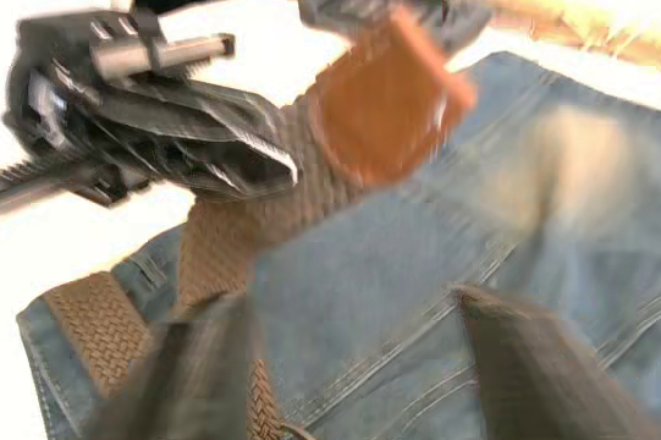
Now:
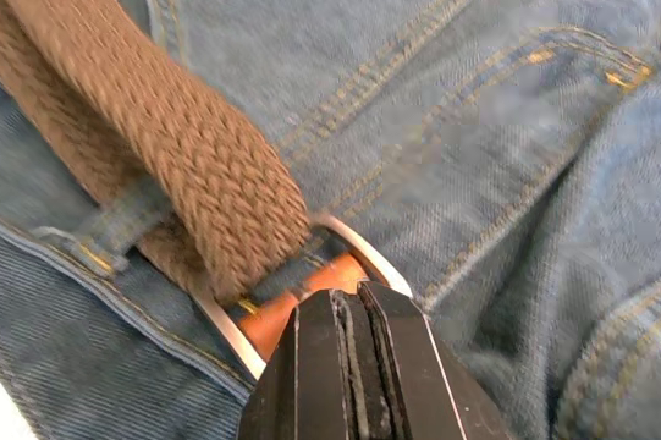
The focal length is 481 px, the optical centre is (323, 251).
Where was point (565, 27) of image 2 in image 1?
hidden
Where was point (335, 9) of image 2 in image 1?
[348, 313]
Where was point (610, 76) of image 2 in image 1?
hidden
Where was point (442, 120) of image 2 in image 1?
[397, 420]
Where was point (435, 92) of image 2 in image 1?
[398, 395]
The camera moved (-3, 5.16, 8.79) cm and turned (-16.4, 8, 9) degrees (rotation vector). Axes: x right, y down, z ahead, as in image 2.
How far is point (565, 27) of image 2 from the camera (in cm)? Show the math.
Same point in image 1: hidden, so can't triangulate
Estimated depth ~ 17.1 cm
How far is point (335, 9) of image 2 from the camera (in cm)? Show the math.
Same point in image 1: (348, 313)
Lens distortion: small
Without the rotation = (348, 313) rotated by (16.4, -8, -9) degrees = (279, 175)
Disparity in y = 175 - 9 = 166 px
Pixels from centre = 175 - 251 = -76 px
Depth = (focal length * move down - pixels from centre * move ahead) / disparity = (481 * 5.16 - (-76) * 8.79) / 166 = (2481.96 - (-668.04)) / 166 = 3150 / 166 = 19.0 cm
